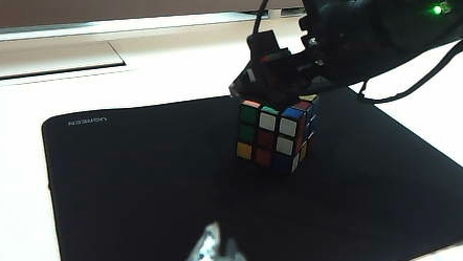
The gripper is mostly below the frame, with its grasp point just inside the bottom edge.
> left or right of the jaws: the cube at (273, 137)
right
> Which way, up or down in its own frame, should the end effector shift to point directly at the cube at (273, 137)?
Down.
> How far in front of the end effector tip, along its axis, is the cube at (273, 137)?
26.5 centimetres forward.
